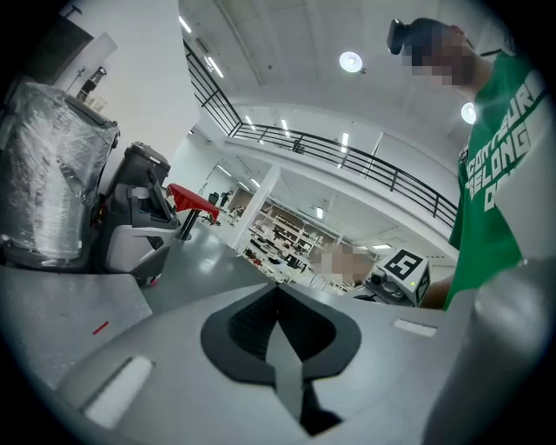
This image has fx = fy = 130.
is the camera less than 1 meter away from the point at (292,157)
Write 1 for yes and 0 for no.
0
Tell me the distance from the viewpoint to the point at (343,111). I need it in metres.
Its depth is about 2.67 meters.
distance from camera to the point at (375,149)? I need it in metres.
Approximately 3.01 meters.
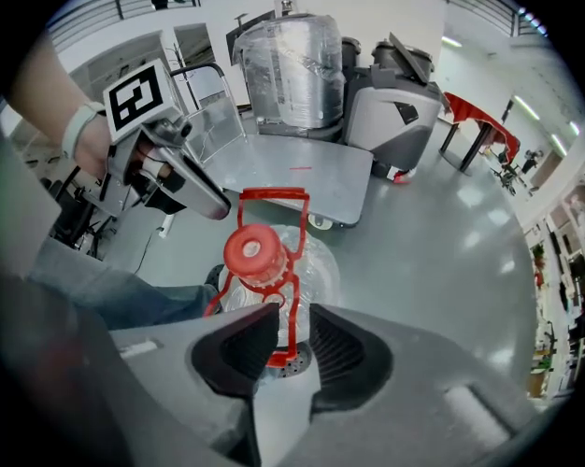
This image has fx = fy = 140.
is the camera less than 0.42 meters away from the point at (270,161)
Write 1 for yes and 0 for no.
0
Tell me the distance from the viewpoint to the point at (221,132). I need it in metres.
Its depth is about 0.87 meters.
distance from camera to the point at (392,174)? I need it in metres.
Approximately 0.83 meters.
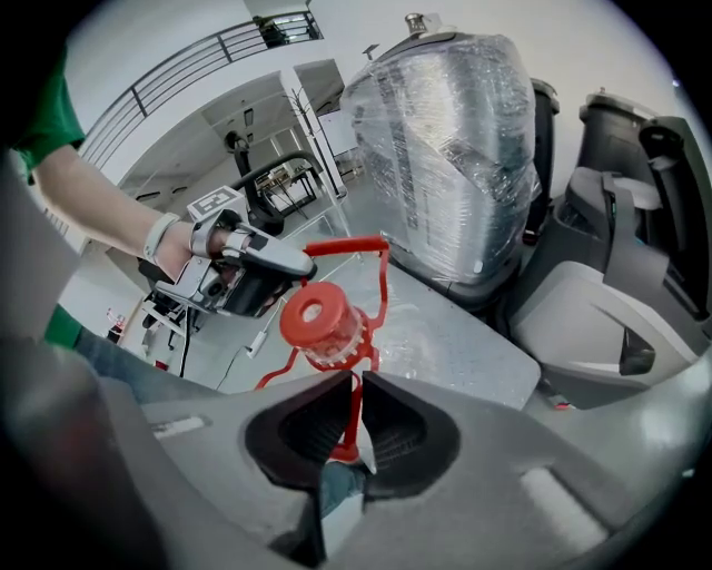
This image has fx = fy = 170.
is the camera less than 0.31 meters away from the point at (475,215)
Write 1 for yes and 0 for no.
0
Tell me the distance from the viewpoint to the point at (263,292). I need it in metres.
Its depth is about 0.18 meters.
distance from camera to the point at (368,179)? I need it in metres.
Approximately 0.71 meters.
